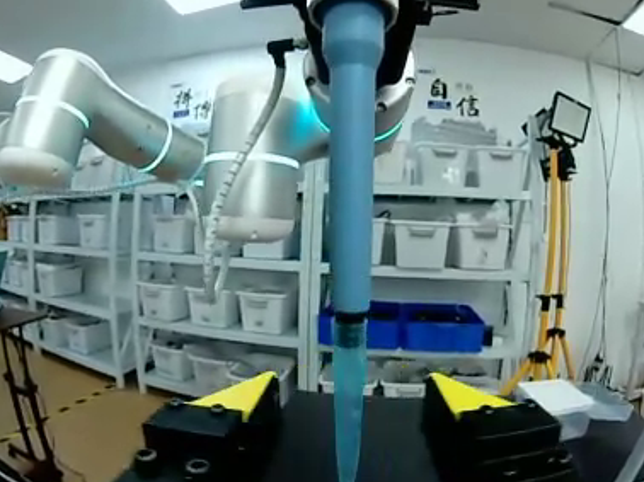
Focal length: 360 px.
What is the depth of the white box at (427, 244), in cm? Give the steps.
Real size ≈ 25.0 cm
Edge pixels: (396, 244), (447, 244)
Size in pixels = 447 - 396 = 51 px
Distance = focal length × real size / size in pixels = 360 × 25.0 / 51 = 176.5 cm
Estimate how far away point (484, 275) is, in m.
1.714
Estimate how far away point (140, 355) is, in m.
2.026
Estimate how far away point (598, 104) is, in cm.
217.0
